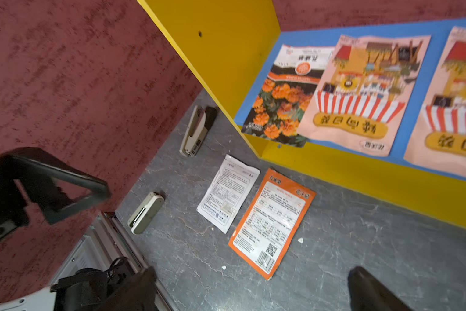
the white bag near <229, 193> distance from fingertips (cm): 37.4
the orange-backed bag near <273, 221> distance from fingertips (cm): 31.0
